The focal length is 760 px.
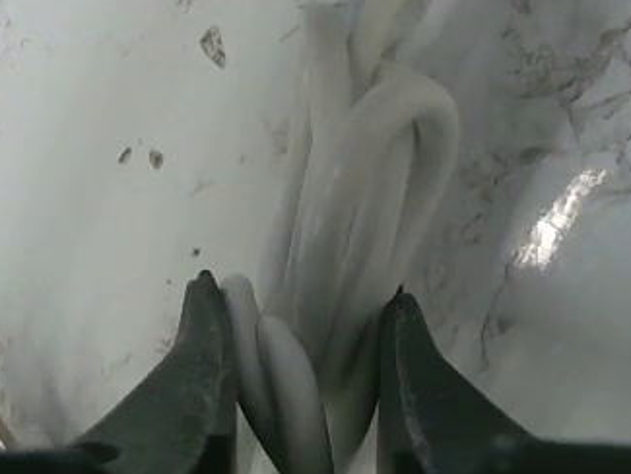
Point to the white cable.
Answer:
(383, 144)

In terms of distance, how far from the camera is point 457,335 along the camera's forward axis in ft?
0.505

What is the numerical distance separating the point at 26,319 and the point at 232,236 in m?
0.086

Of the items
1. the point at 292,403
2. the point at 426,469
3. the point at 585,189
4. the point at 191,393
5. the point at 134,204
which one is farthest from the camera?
the point at 134,204

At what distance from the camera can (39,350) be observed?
23.0cm

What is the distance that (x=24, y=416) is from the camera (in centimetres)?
23.6

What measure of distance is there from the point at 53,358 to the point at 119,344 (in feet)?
0.097

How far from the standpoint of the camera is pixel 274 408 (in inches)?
4.68

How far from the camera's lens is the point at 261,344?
0.405 ft

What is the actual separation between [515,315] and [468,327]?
0.40 inches

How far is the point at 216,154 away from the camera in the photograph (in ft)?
0.613

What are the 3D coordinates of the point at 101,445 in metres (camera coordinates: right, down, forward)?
(-0.021, 0.021, 0.077)

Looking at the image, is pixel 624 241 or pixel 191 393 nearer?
pixel 191 393

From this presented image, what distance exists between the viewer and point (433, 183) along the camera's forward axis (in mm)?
140

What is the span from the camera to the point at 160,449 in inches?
2.99

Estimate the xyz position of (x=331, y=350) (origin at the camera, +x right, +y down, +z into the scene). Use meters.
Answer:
(0.003, 0.019, 0.131)

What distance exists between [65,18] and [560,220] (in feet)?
0.497

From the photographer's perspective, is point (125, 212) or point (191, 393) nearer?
point (191, 393)
